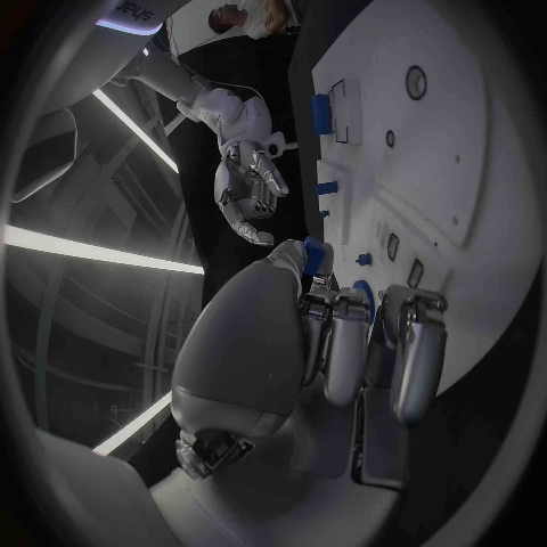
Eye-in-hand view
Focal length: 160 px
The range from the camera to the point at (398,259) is 12.5 cm.
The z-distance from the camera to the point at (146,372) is 144.9 cm.
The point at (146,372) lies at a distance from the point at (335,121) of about 249.5 cm.
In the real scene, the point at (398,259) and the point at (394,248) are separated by 0.9 cm, point to point.
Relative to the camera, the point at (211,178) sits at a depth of 104.5 cm.
